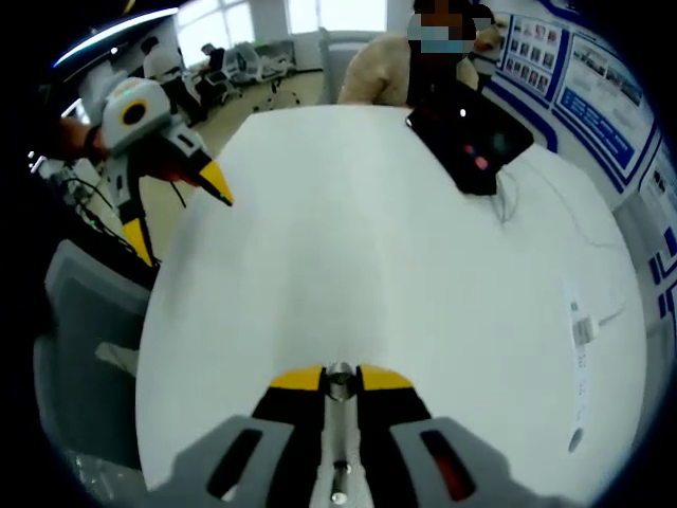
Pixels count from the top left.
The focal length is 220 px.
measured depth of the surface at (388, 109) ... 414 mm
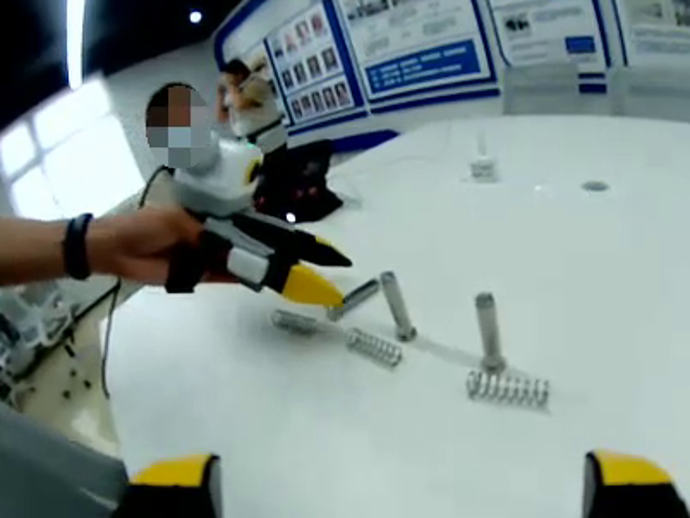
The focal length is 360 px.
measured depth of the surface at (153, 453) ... 251 mm
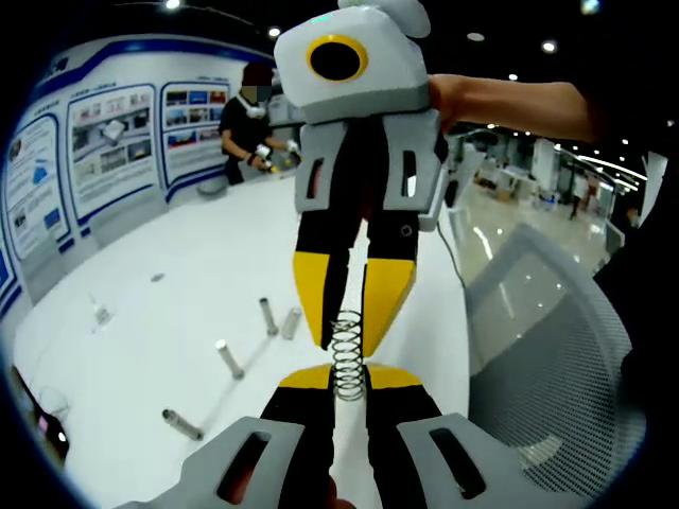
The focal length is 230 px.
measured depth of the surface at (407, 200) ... 95 mm
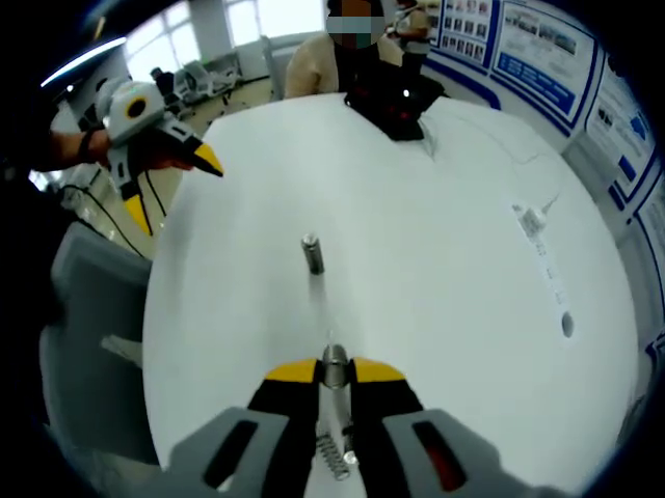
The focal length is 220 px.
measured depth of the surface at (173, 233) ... 268 mm
